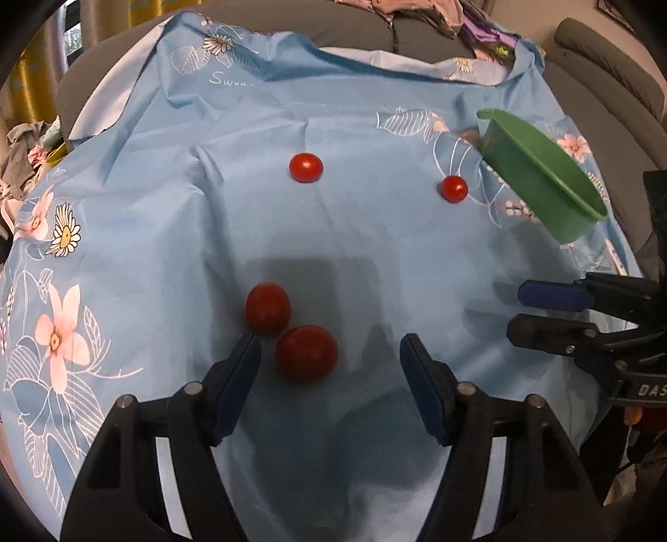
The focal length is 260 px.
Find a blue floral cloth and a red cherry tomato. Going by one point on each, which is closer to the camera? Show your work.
Blue floral cloth: pixel (144, 243), depth: about 15.2 cm
Red cherry tomato: pixel (307, 352), depth: about 11.8 cm
Comparison: 11.8 < 15.2
Answer: red cherry tomato
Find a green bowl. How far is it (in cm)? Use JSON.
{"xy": [538, 170], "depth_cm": 16.9}
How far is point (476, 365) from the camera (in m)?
0.135
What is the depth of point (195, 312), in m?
0.118
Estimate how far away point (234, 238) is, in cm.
17.3
